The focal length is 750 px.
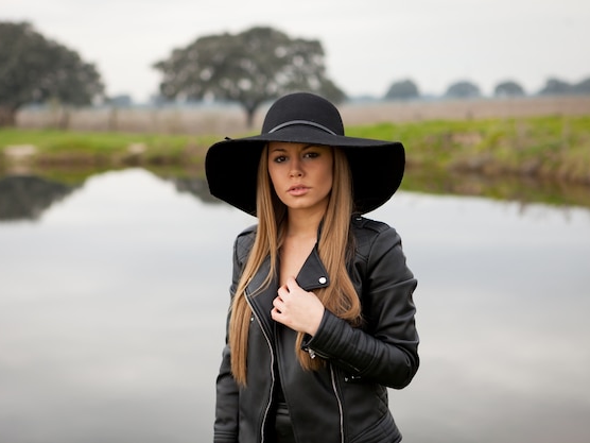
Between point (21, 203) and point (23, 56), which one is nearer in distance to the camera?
point (21, 203)

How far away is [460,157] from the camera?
23.9 m

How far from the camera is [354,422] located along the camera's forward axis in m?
1.96

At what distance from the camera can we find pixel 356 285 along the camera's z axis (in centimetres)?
199

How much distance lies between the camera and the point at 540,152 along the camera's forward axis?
21.4 metres

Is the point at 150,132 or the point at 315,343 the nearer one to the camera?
the point at 315,343

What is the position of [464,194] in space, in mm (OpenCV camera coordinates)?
(3982, -624, 17706)

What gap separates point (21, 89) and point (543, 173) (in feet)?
106

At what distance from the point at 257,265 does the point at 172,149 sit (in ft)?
91.2

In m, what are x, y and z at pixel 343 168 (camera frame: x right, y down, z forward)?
(0.13, -0.15, 2.06)

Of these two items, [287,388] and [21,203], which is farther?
[21,203]

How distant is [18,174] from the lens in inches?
935

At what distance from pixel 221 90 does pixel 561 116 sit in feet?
69.1

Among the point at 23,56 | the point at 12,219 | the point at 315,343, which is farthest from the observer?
the point at 23,56

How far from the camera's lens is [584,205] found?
15271mm

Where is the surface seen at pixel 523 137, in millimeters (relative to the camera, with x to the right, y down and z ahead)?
(6882, -2522, 22627)

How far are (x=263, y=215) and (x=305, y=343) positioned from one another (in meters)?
0.42

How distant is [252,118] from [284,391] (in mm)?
40170

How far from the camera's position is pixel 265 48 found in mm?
43928

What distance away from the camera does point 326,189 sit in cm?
208

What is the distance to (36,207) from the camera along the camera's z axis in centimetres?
1715

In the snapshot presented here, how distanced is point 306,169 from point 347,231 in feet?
0.66

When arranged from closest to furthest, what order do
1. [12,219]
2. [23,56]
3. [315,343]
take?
1. [315,343]
2. [12,219]
3. [23,56]
